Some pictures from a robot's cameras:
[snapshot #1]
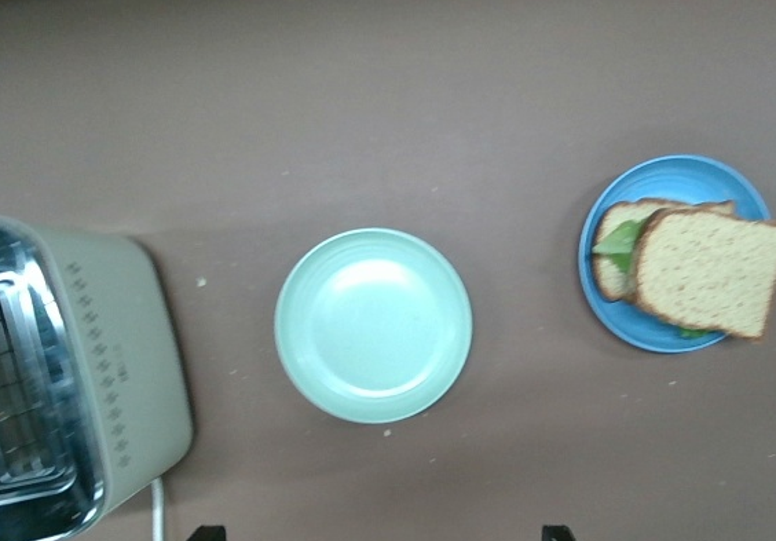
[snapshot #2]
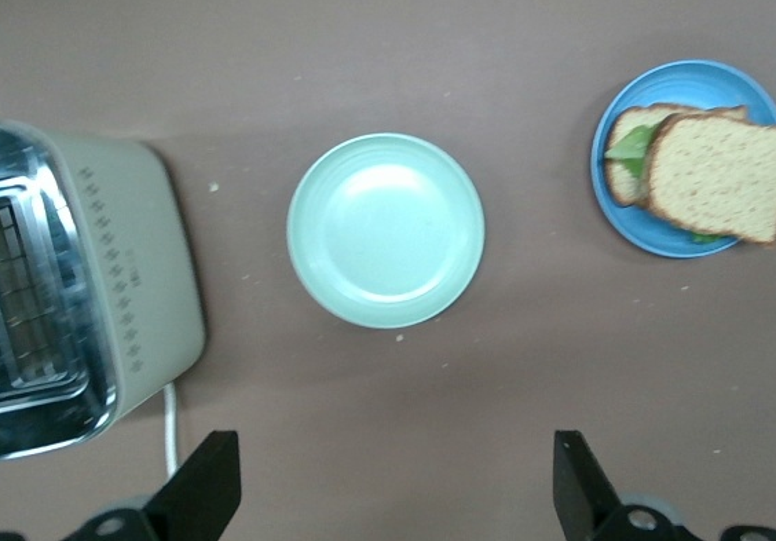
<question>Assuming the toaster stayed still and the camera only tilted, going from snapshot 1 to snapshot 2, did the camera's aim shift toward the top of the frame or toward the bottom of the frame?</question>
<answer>Toward the bottom of the frame</answer>
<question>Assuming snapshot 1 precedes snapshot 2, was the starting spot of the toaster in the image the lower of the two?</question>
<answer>Yes</answer>
